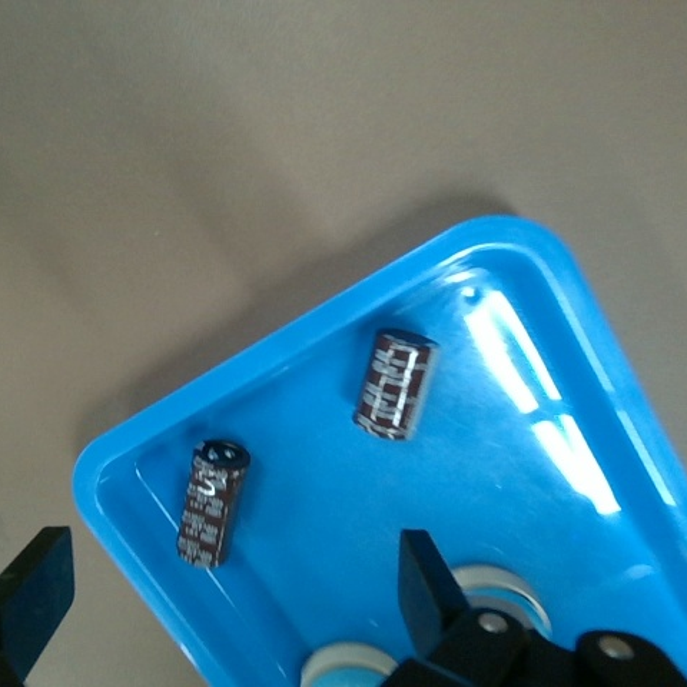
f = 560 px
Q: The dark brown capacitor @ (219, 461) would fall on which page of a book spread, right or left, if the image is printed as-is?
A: left
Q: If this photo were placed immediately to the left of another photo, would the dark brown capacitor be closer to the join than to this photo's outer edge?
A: no
